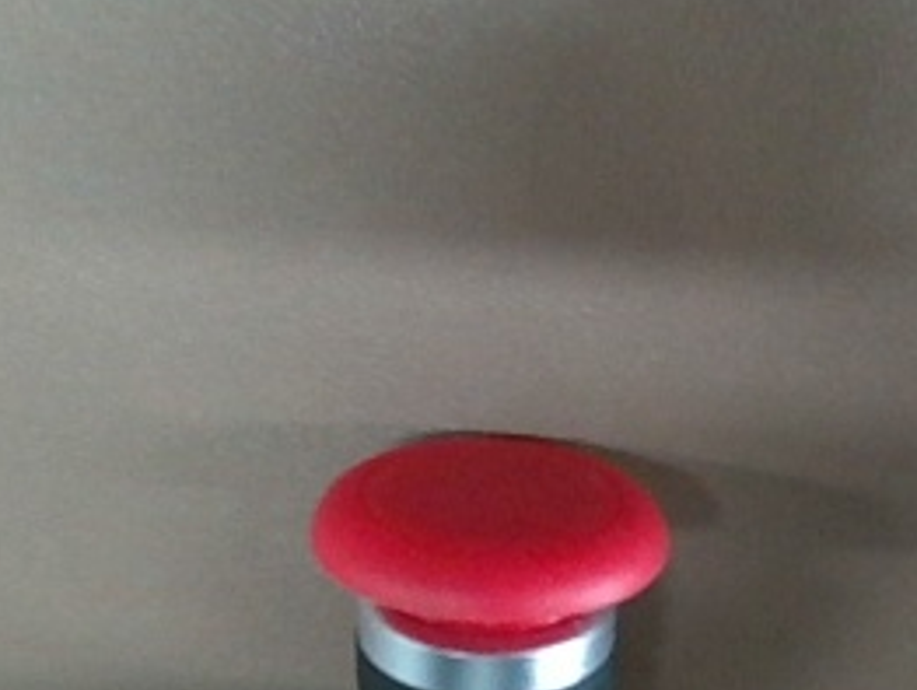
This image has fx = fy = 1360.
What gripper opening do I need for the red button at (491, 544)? That'd be about 38 mm.
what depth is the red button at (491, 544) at Roughly 143 mm from the viewpoint.
